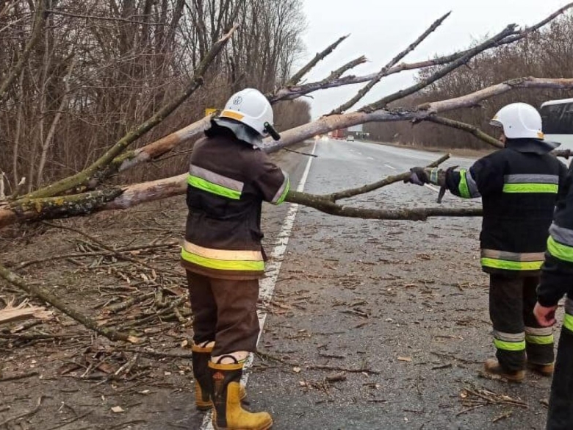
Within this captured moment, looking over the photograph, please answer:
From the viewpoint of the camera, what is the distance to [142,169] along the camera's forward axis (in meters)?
10.3

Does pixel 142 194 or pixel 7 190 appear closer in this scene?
pixel 142 194

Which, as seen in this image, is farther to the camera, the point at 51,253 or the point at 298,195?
the point at 51,253

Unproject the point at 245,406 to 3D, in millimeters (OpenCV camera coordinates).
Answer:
(-245, 1162, 3321)

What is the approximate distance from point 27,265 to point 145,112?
4.20 meters

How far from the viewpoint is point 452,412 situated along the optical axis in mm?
3189

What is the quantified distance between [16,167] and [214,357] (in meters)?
5.57

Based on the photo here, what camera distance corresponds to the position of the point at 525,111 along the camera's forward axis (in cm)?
354

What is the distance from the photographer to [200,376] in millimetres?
3267

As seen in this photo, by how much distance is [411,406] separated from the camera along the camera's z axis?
3.27 meters

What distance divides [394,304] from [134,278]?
2622 mm

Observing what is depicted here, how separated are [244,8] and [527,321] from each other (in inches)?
936

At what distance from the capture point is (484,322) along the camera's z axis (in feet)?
15.3

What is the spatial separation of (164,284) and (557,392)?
3.82 metres

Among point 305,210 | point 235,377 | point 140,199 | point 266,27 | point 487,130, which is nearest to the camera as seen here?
point 235,377

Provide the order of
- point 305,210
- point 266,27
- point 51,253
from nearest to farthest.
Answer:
point 51,253
point 305,210
point 266,27

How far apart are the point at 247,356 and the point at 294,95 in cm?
266

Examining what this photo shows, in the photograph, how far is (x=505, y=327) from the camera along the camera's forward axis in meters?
3.56

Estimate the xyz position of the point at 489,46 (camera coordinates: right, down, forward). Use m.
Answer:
(1.69, -1.40, 4.40)

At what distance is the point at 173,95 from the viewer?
10.3 meters

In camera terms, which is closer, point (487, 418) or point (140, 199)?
point (487, 418)

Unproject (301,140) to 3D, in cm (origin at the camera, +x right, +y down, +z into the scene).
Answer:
(14, -66, 476)

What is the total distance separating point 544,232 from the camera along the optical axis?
3514 millimetres
